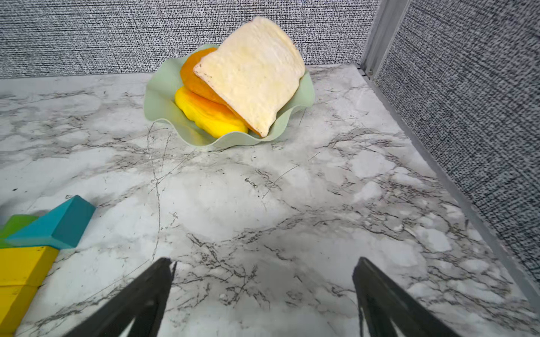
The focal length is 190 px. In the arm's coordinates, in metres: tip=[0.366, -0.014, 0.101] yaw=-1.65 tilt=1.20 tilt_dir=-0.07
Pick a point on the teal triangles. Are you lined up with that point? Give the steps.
Teal triangles: pixel (58, 225)
Where the gripper would land if it went straight down: (266, 303)
Error right in the image: about -0.193 m
Error up in the image: about 0.051 m
Image right, in the arm's axes = (cos(yaw), sin(yaw)) = (cos(-1.65), sin(-1.65)) = (-0.079, -0.997)
Image up, in the arm's axes = (-sin(yaw), cos(yaw)) = (0.997, -0.079)
Move = error right * image right + error up * image up = -0.193 * (-0.079, -0.997) + 0.051 * (0.997, -0.079) = (0.066, 0.188) m
Target = tip + move = (0.366, -0.014) + (0.066, 0.188) = (0.432, 0.174) m
Length of the move = sqrt(0.066^2 + 0.188^2) = 0.199 m
Lined up (within 0.02 m)? 0.199 >= 0.02, so no
